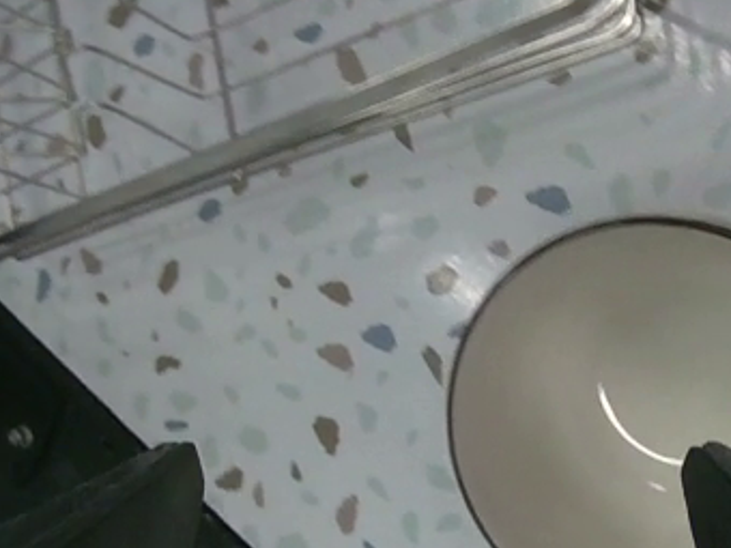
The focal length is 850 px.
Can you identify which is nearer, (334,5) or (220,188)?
(334,5)

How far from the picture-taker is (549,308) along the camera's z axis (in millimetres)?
223

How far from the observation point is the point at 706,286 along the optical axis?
209mm

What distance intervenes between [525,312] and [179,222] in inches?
11.11

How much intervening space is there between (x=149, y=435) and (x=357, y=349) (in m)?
0.15

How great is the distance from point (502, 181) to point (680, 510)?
0.17 metres

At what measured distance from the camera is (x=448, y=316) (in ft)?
1.24

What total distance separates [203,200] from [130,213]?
4.7 centimetres

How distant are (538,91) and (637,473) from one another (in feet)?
0.59

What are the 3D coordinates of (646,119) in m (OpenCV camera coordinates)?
(0.110, -0.061, 0.331)

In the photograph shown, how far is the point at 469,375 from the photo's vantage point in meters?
0.23

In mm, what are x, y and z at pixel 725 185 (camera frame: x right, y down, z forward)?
(137, -34, 313)

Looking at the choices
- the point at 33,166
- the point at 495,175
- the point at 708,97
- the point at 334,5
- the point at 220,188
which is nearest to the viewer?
the point at 708,97

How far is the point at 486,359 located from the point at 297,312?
0.674 feet

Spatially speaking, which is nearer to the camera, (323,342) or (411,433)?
(411,433)

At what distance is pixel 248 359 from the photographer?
0.44 metres

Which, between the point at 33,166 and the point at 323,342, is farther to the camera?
the point at 33,166

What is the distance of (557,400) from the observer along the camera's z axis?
234 millimetres

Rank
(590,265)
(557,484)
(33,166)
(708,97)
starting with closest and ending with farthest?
(590,265) → (557,484) → (708,97) → (33,166)

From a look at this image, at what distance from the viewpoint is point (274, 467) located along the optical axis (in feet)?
1.41

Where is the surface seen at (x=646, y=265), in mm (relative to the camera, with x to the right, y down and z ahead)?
(71, -2, 210)

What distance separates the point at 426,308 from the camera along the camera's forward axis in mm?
383

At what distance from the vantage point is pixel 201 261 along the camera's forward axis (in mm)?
456
